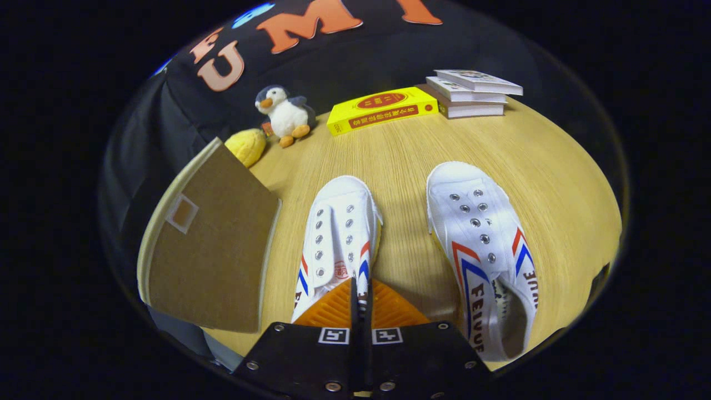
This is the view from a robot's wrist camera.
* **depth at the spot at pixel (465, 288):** 10.4 centimetres
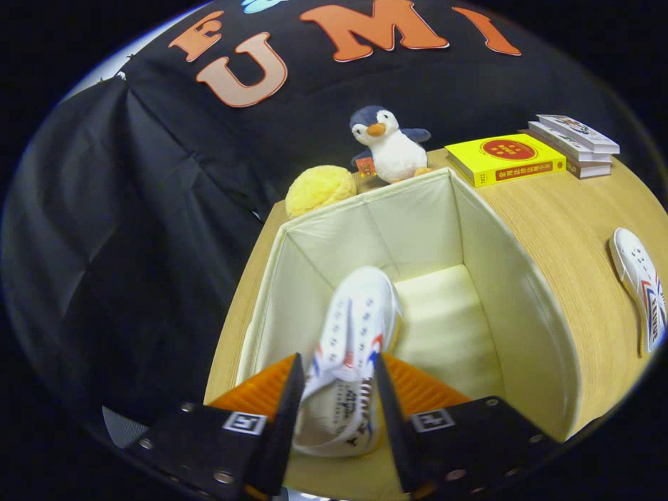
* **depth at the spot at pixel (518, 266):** 11.8 centimetres
